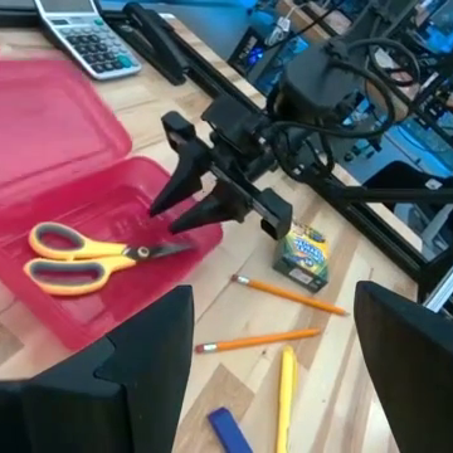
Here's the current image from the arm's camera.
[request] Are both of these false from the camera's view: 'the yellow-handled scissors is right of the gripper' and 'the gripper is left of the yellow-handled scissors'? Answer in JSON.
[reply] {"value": "yes"}
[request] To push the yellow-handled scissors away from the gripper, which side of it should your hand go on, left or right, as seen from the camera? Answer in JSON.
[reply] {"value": "right"}
